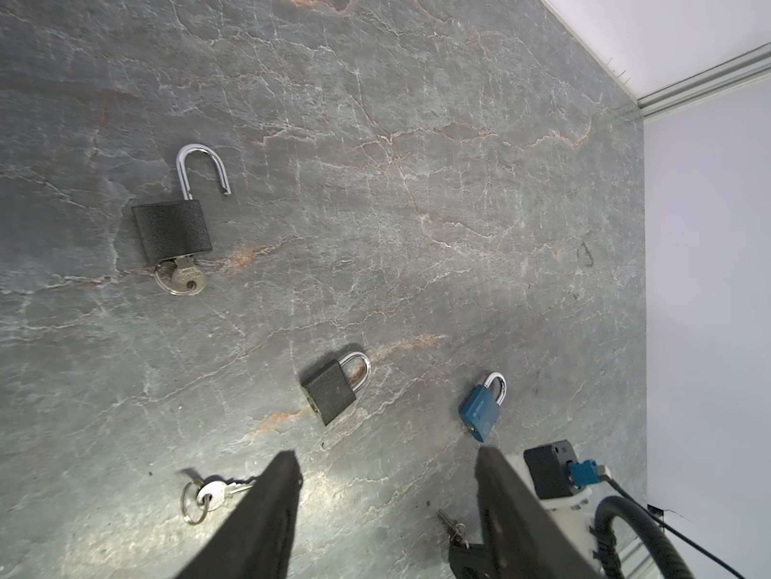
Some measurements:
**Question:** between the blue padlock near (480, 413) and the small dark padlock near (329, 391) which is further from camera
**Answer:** blue padlock

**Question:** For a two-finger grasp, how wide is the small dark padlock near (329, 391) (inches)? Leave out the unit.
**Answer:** 1.3

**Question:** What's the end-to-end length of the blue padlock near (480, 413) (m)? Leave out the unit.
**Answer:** 0.067

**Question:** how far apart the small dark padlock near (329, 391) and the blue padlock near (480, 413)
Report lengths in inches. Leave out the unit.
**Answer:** 6.2

